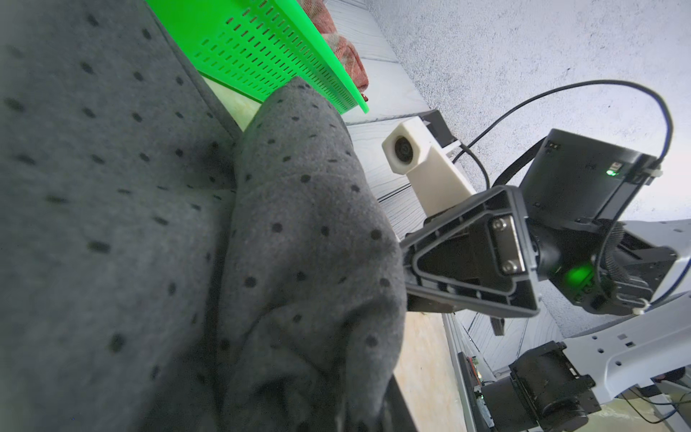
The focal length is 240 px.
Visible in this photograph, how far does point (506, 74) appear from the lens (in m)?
0.555

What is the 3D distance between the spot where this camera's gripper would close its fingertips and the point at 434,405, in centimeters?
22.8

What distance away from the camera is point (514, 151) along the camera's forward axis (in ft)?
1.902

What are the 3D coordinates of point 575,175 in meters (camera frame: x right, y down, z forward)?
(0.158, -0.033, 0.170)

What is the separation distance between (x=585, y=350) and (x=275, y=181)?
451 millimetres

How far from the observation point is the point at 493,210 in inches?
5.19

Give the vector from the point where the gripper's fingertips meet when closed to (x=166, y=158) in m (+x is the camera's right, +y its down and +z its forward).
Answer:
(-0.087, -0.079, 0.018)

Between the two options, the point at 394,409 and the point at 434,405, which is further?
the point at 434,405

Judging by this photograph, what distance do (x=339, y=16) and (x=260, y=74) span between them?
0.448 m

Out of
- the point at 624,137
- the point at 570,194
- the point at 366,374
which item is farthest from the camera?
the point at 624,137

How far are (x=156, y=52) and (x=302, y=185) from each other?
4.42 inches

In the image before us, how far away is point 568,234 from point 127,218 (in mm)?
273

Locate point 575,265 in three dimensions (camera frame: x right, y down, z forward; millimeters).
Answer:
(189, 32, 203)

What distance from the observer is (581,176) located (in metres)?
0.168

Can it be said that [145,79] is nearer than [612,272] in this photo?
Yes

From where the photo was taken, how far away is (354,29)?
21.88 inches

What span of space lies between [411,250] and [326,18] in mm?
314

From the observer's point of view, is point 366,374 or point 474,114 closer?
point 366,374

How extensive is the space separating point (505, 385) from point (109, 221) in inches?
18.54

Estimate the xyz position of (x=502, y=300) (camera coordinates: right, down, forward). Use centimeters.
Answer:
(8.0, 3.7, 12.8)

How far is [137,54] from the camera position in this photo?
0.115 meters

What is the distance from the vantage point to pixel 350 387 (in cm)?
6.5

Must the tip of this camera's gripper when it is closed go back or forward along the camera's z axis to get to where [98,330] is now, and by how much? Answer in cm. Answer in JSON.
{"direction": "back", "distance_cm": 4.0}

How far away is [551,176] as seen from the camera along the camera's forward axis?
0.590 feet

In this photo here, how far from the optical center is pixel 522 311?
12.4cm

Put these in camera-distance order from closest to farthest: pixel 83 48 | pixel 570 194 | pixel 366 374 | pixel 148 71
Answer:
pixel 366 374, pixel 83 48, pixel 148 71, pixel 570 194

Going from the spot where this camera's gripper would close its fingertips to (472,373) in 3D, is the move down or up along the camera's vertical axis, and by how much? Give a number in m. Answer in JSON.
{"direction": "down", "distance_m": 0.188}
